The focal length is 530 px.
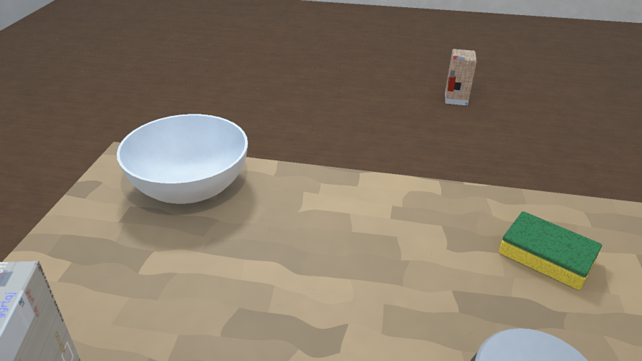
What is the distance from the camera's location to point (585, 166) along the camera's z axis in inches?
79.81

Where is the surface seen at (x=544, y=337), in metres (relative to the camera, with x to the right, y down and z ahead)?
(0.148, 0.104, 0.349)

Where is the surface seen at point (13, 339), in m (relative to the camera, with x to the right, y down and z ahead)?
(-0.130, 0.067, 0.223)

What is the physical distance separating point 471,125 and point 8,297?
2198mm

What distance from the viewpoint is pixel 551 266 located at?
53.3 centimetres

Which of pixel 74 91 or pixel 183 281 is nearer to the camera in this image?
pixel 183 281

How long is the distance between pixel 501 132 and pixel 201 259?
1.908 meters

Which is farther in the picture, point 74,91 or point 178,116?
point 74,91

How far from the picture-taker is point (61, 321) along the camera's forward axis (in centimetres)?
26.9

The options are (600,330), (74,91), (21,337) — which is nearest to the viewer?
(21,337)

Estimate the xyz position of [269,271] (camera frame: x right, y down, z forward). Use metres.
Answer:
(-0.053, 0.093, 0.541)

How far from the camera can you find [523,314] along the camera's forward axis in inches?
19.74

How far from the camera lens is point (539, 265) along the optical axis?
1.774ft

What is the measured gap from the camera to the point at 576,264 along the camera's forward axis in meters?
0.522

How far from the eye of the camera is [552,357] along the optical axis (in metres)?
0.336

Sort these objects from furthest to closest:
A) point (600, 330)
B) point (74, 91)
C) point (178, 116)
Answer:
point (74, 91) > point (178, 116) > point (600, 330)

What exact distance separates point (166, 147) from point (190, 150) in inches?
1.18

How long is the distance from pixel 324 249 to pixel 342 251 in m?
0.019

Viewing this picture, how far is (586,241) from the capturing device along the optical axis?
0.550 metres

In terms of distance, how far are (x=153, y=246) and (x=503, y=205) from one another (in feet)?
1.338

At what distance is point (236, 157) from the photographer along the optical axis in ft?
2.161

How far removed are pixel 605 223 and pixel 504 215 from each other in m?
0.115

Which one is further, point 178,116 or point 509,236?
point 178,116
